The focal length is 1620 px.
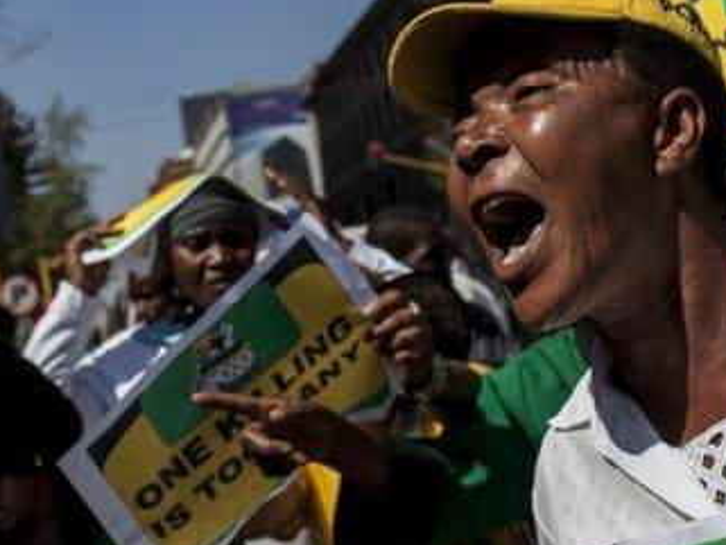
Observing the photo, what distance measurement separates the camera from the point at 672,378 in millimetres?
1955

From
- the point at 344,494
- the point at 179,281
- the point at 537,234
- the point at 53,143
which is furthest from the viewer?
the point at 53,143

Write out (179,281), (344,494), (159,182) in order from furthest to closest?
(159,182) → (179,281) → (344,494)

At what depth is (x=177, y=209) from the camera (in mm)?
4237

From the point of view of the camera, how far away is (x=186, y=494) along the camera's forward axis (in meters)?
2.81

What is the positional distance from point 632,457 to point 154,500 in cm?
113

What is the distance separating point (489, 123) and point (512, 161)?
2.8 inches

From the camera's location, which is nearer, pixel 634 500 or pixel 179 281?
pixel 634 500

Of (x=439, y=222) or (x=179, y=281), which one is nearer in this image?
(x=179, y=281)

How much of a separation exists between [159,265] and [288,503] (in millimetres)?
1266

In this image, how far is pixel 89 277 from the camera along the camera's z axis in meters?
4.82

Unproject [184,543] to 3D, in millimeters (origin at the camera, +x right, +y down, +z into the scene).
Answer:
(-308, 468, 2809)

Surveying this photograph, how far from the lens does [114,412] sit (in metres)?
2.74

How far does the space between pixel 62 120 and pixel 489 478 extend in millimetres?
47817

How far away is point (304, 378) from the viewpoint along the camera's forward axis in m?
2.96

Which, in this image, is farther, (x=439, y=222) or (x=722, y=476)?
(x=439, y=222)

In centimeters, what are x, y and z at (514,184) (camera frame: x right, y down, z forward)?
(17, -10, 184)

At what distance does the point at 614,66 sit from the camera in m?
1.87

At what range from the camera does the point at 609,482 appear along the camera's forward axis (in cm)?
193

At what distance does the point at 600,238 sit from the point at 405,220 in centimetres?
422

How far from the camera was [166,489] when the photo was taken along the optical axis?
2.79 metres

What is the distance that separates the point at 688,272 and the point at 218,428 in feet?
3.81

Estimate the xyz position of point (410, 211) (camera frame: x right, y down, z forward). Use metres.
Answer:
(0.18, -0.23, 6.16)
